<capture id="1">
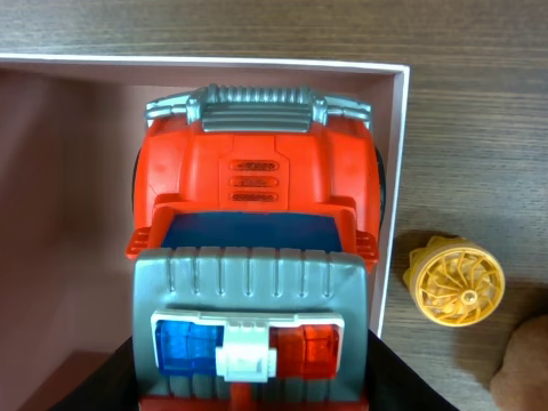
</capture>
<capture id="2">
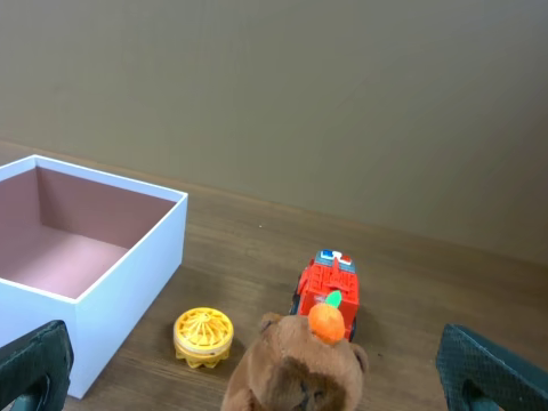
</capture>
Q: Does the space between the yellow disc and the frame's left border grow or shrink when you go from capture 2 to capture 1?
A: grow
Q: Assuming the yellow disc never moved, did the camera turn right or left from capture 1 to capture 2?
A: right
